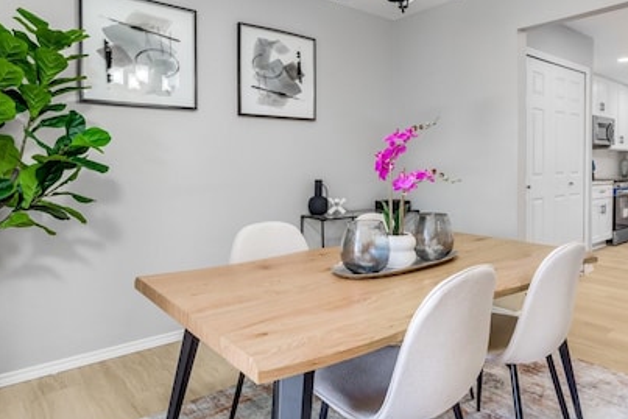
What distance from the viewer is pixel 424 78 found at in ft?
12.5

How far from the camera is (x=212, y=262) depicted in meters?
3.27

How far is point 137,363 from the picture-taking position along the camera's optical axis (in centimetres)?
288

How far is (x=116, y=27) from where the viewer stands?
2.76 meters

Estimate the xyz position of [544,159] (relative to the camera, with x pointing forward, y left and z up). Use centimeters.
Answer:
(399, -216, 47)

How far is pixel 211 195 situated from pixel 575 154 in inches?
143

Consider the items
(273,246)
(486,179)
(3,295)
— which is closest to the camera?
(273,246)

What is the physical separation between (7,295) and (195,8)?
1.99m

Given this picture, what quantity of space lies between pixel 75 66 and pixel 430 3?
8.71 feet

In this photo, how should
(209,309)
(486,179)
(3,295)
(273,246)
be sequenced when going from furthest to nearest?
(486,179) > (3,295) > (273,246) > (209,309)

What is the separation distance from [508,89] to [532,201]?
1180mm

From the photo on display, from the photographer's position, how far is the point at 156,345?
3.13 meters

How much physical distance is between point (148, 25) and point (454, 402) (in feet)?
8.85

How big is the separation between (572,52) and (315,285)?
4.01m

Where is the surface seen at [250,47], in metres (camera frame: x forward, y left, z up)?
(3.25, 0.45, 1.18)

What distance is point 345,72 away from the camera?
3.82 metres

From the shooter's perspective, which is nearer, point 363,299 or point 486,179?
point 363,299

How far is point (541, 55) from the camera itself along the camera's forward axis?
3.70 meters

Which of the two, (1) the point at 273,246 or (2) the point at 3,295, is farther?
(2) the point at 3,295

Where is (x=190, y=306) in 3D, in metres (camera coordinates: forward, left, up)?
(1.41, 0.35, -0.28)

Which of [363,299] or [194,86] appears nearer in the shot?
[363,299]

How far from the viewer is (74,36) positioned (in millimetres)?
2166

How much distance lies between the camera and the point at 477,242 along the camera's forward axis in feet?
7.60
